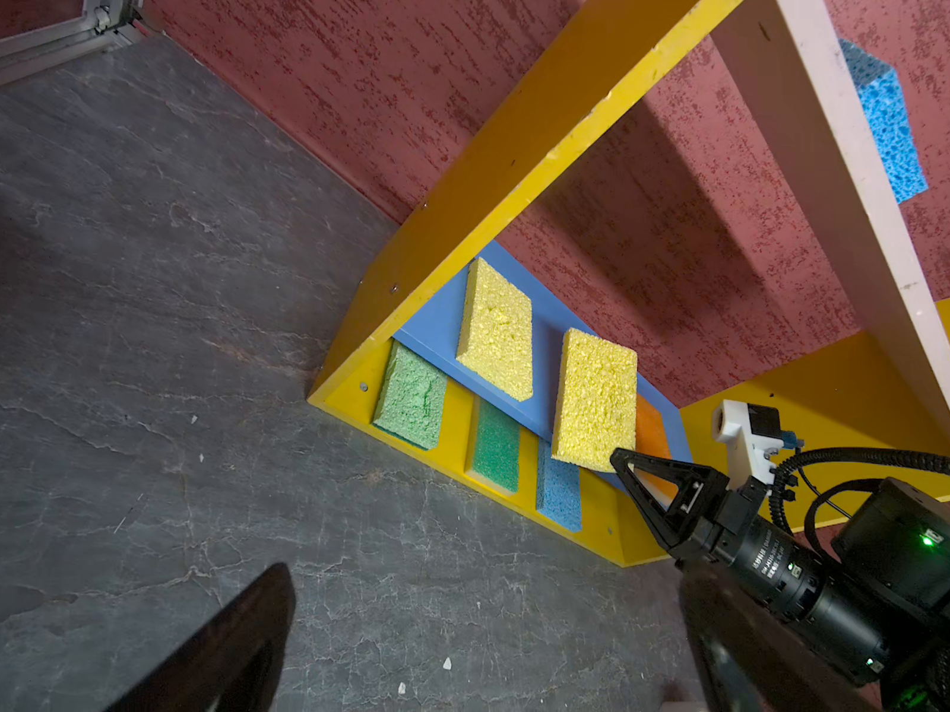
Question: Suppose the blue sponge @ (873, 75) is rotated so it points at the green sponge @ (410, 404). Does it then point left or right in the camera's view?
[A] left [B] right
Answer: A

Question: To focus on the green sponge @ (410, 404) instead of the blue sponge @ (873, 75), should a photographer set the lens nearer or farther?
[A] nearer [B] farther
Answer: B

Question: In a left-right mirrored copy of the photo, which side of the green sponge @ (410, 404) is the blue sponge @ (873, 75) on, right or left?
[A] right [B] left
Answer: B

